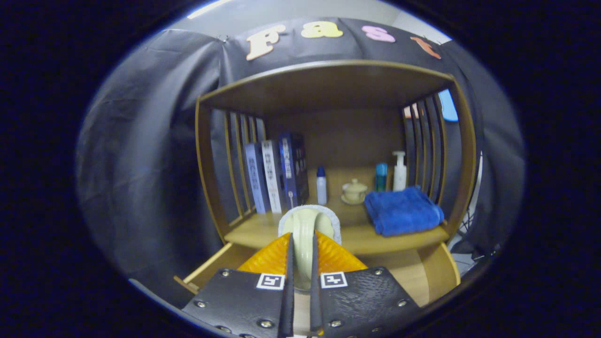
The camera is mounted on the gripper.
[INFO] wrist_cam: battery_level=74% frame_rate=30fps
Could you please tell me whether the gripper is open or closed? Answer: Almost closed
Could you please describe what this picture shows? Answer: A gripper with orange fingers and black-and-white markers is in front of a wooden shelf holding books, bottles, a small lidded pot and a folded blue cloth, with colourful letters on the dark backdrop above.
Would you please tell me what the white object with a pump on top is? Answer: A pump bottle
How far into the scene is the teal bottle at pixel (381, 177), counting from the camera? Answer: 17.4 inches
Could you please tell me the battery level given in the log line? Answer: The battery level is 74%.
